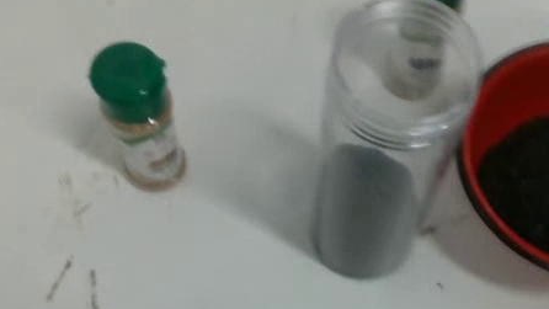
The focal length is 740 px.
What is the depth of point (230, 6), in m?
0.520
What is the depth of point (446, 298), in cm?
45.7
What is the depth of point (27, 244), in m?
0.448
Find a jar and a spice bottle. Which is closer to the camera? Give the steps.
Jar: at (388, 143), depth ≈ 30.3 cm
Spice bottle: at (128, 78), depth ≈ 37.7 cm
Depths: 30.3 < 37.7
Closer: jar
